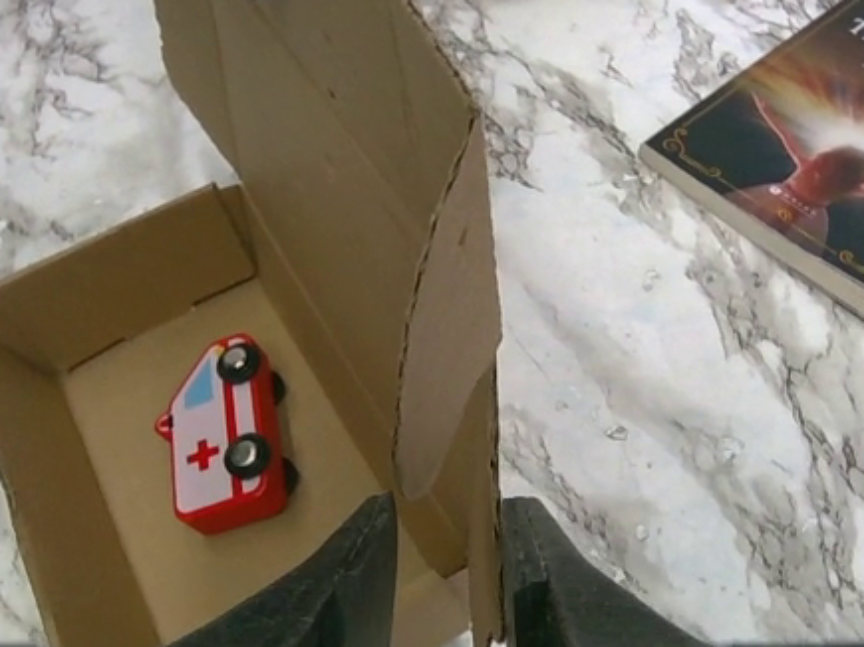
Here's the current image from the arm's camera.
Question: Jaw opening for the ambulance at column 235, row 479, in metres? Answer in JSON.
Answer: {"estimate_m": 0.04}

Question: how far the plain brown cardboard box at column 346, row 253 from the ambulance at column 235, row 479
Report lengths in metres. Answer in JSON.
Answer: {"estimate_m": 0.10}

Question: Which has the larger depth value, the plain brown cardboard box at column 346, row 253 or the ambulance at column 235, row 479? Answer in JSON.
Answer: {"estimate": "ambulance"}

